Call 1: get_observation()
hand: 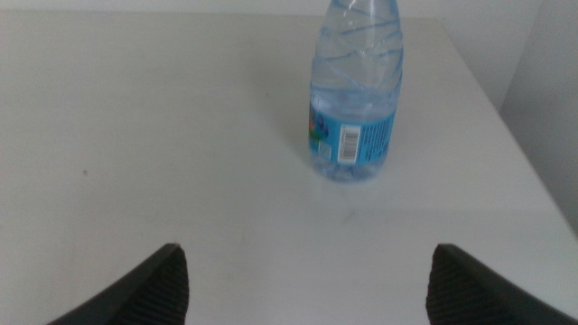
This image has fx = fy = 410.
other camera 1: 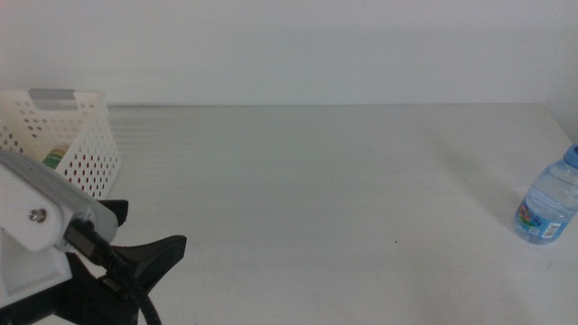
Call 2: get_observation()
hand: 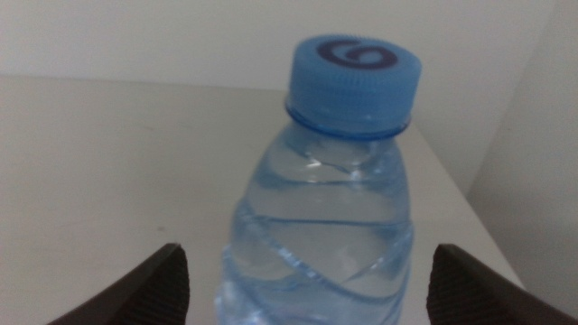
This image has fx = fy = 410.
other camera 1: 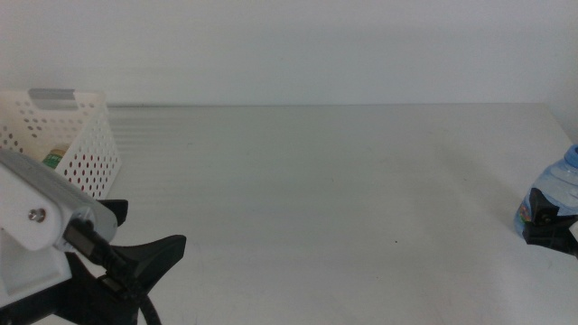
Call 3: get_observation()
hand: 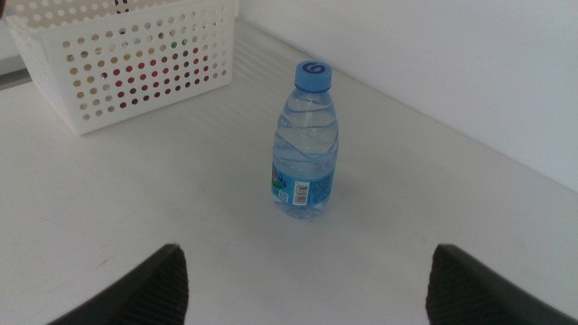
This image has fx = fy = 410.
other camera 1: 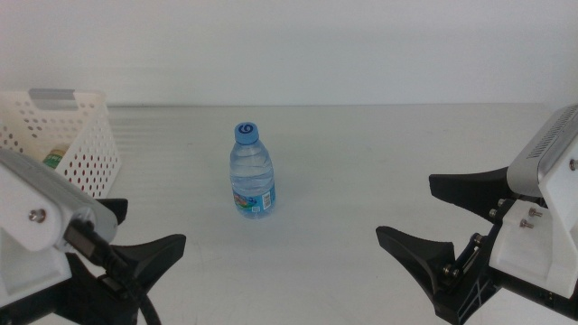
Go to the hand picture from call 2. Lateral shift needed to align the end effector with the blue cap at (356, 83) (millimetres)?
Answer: 66 mm to the right
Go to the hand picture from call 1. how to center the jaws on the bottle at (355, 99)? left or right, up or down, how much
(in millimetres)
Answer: 36 mm to the right, 16 mm up
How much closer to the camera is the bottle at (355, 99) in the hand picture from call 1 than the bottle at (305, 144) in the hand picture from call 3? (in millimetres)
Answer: 102 mm
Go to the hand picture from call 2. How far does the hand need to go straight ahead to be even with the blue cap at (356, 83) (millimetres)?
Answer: 353 mm
